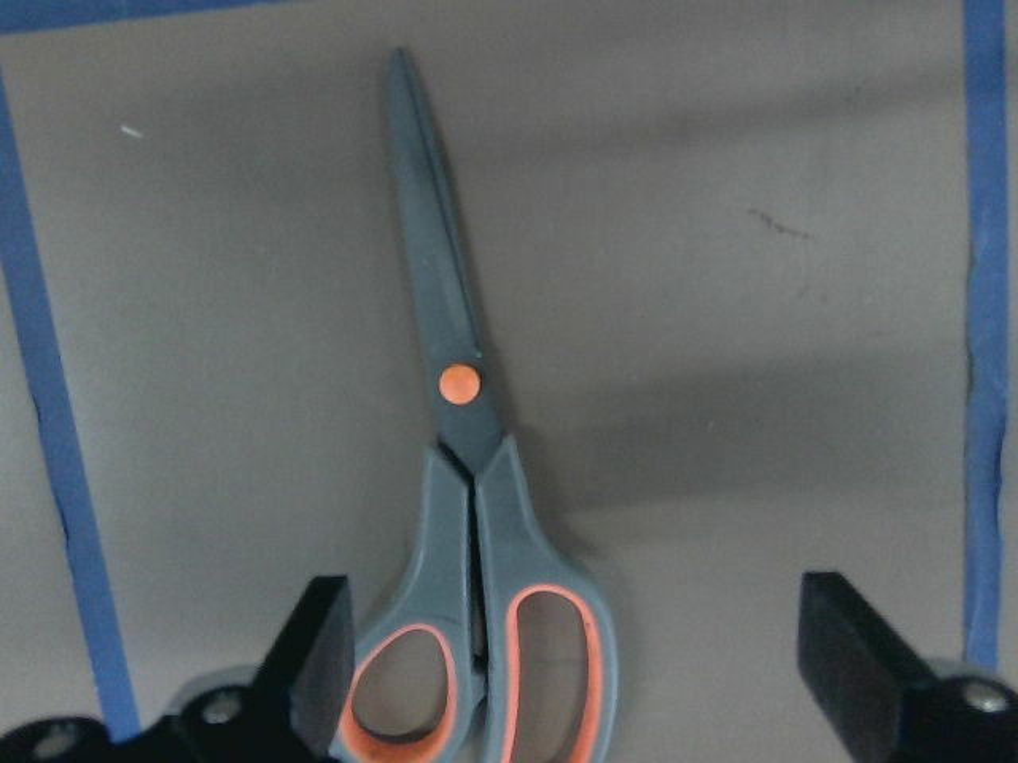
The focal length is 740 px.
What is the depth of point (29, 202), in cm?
18.4
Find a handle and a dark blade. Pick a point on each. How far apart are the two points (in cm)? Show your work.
Handle: at (520, 565), depth ≈ 18.7 cm
Dark blade: at (468, 428), depth ≈ 18.6 cm
Gap in the image plane ≈ 3.7 cm
Depth gap = 18.7 - 18.6 = 0.1 cm
Total distance = √(gap in the image plane² + depth gap²) = √(3.7² + 0.1²) = 3.7 cm
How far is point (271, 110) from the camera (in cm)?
18.1
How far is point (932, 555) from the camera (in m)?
0.196
